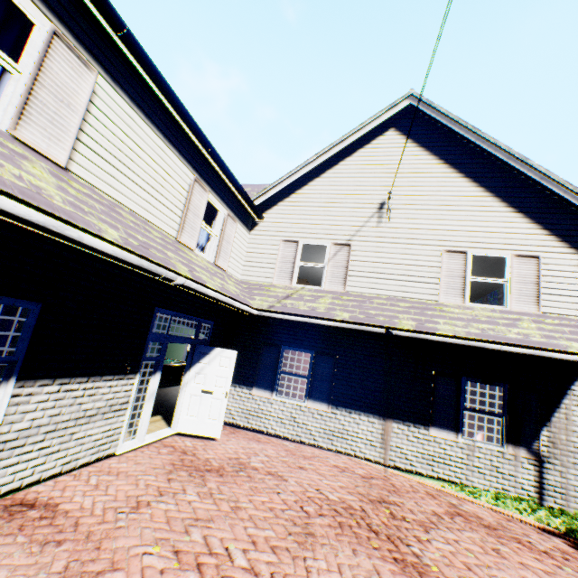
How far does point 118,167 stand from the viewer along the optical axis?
502 centimetres

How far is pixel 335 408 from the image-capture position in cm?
823

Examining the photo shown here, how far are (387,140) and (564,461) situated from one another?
394 inches

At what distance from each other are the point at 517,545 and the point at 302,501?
347 cm

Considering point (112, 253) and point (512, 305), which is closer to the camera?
point (112, 253)

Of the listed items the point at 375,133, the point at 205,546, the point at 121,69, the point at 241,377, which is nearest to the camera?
the point at 205,546

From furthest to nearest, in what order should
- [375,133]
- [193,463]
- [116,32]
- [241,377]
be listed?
[375,133] > [241,377] > [193,463] > [116,32]

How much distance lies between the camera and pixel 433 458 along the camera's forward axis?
290 inches

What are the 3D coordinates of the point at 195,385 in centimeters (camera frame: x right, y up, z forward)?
(-245, -252, 757)

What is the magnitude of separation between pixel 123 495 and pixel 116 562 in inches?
56.9

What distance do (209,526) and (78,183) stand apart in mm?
5179

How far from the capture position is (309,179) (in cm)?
1020

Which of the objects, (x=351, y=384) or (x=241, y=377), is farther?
(x=241, y=377)

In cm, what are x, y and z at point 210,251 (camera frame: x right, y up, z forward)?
(-221, 106, 817)

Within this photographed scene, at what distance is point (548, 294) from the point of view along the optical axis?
24.8 feet

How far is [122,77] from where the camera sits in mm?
4898

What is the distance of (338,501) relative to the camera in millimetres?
5246

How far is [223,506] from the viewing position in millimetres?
4527

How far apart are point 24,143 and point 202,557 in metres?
5.48

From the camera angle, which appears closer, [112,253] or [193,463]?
[112,253]

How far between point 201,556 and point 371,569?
2084 mm

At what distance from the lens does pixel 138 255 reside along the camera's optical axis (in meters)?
4.07

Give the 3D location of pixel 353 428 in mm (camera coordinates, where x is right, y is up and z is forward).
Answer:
(1787, -3861, 7996)
